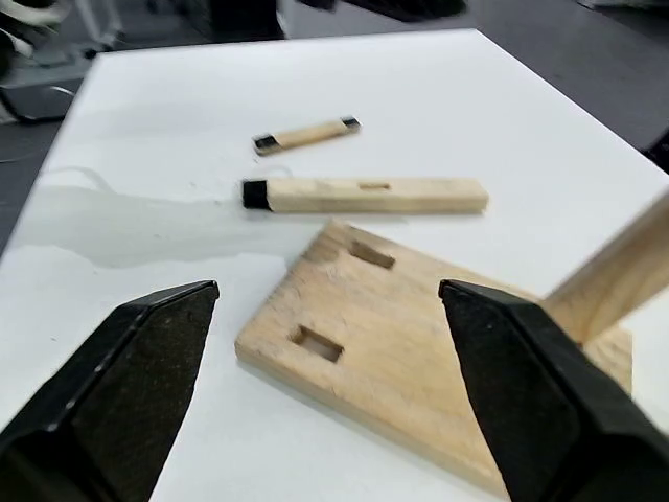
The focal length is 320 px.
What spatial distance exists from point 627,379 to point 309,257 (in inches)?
8.93

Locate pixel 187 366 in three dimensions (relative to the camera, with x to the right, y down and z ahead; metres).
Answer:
(-0.037, 0.024, 0.083)

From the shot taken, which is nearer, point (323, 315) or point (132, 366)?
point (132, 366)

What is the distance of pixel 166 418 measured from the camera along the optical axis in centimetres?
7.3

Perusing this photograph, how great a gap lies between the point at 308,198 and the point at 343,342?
15.4cm

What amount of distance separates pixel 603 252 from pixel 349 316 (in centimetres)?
15.3

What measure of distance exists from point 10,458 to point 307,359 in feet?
0.554

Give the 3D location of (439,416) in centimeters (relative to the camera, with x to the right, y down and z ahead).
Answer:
(6.4, 8.5, 18.7)

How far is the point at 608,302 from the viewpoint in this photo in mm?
181

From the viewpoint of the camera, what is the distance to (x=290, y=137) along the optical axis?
383 millimetres

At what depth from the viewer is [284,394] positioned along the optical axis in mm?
218

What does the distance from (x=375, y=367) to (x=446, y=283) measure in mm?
123

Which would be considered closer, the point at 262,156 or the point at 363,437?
the point at 363,437

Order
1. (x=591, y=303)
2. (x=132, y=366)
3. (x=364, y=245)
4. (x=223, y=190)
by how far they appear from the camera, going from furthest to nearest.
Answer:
(x=223, y=190), (x=364, y=245), (x=591, y=303), (x=132, y=366)

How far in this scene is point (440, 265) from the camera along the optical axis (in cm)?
25.4

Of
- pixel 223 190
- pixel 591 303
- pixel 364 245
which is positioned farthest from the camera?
pixel 223 190

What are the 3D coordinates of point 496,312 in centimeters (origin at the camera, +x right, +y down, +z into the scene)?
(3.7, 0.9, 7.0)

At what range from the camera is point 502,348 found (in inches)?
2.66

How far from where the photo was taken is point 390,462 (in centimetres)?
19.5

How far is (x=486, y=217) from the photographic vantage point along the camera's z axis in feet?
1.051

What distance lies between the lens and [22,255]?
28.8 cm

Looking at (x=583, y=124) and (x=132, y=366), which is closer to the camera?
(x=132, y=366)

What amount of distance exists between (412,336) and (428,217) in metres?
0.149
